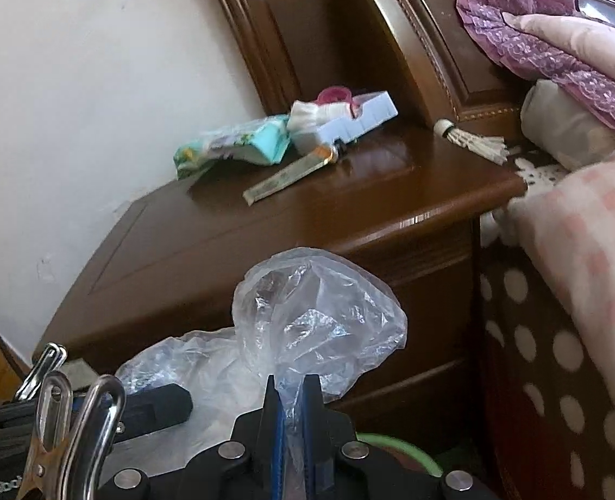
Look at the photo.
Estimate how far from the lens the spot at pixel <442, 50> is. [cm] 34.9 centimetres.
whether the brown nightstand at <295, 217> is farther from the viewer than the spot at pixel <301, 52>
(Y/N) N
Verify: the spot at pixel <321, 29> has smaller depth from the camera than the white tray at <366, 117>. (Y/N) N
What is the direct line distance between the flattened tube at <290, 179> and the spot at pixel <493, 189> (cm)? Roughly 18.8 centimetres.
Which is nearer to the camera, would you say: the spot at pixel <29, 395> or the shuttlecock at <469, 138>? Going with the spot at pixel <29, 395>.
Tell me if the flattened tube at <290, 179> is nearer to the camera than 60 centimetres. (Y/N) Y
